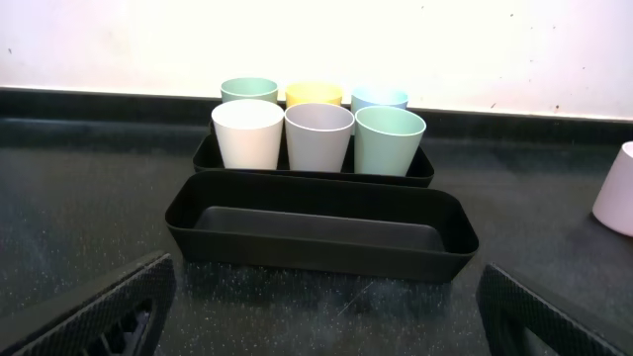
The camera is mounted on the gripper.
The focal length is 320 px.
How much distance separates the camera from pixel (58, 91)? Round it.
=> 47 centimeters
How far away does pixel (304, 28) sit from the point where this was shot? Round it.
=> 43 centimeters
Please report the distance between the lens and pixel (263, 53). Round it.
=> 45 centimeters
How far into the scene is pixel (485, 14), counting from the camera? Round it.
=> 41 centimeters
What's the distance to pixel (72, 55) from the camera position? Round it.
=> 45 centimeters
Say the depth of pixel (191, 18). Round it.
=> 43 centimeters
